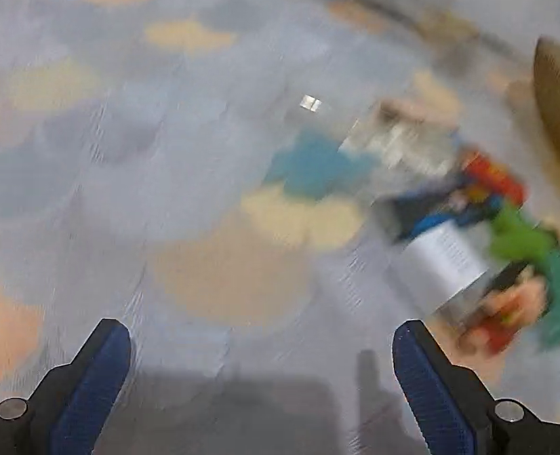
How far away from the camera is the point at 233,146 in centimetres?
18.6

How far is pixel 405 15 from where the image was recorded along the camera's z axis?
1.015 ft

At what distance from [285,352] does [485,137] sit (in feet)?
0.74

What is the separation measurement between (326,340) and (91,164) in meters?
0.12

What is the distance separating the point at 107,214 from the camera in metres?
0.14

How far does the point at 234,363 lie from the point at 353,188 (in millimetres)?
103

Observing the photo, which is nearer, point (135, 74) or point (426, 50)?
point (135, 74)

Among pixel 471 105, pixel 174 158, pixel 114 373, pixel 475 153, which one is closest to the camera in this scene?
pixel 114 373

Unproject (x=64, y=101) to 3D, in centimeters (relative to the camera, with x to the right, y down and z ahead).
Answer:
(-10.2, -6.0, 17.2)

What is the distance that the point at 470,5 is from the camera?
374 mm

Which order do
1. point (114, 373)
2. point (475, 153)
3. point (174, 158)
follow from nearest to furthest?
1. point (114, 373)
2. point (174, 158)
3. point (475, 153)

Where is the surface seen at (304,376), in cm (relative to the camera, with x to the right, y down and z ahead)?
(0.9, 5.0, 13.2)

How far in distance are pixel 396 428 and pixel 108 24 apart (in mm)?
260

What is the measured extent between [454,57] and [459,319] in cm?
27.8

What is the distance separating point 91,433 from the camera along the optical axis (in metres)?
0.08

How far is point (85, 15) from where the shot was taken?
0.727 ft

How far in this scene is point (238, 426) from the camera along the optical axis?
11.6 centimetres

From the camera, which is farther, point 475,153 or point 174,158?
point 475,153

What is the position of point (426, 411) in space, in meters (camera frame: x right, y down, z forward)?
(0.035, 0.043, 0.087)

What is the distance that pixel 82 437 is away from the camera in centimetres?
7.3

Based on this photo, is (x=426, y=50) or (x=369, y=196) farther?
(x=426, y=50)

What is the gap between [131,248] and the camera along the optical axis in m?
0.14

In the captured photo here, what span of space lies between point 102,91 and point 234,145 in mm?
72
